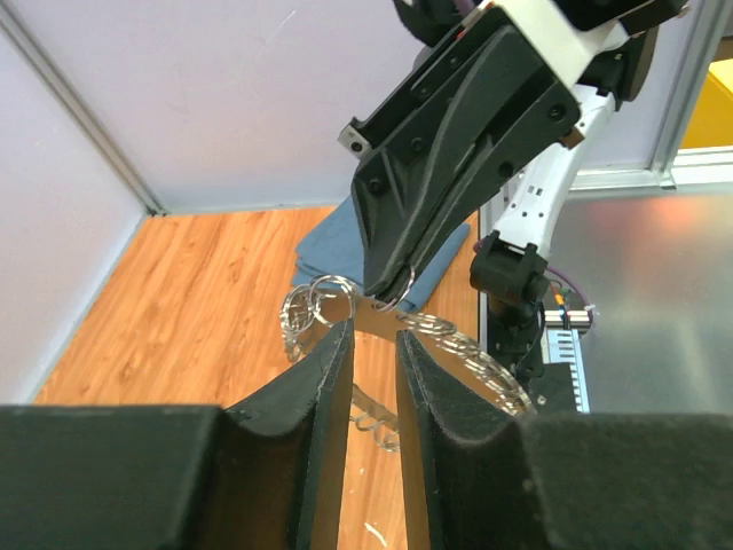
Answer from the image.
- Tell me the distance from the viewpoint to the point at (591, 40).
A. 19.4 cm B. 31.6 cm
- A. 19.4 cm
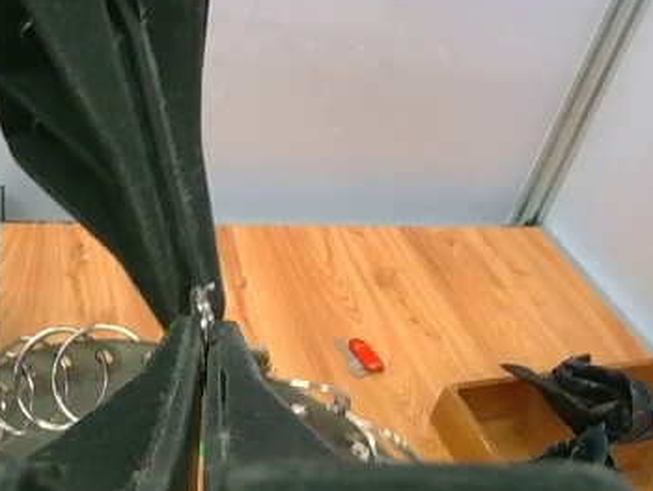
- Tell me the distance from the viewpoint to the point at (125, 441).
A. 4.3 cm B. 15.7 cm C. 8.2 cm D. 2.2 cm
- C. 8.2 cm
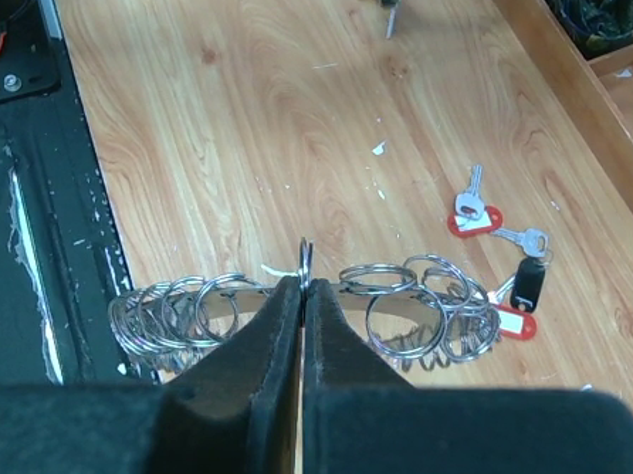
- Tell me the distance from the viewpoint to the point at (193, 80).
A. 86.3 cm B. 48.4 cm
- B. 48.4 cm
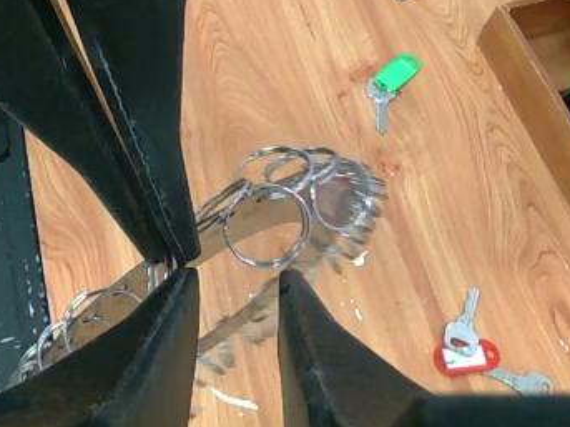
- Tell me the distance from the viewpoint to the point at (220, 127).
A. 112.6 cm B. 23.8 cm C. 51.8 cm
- C. 51.8 cm
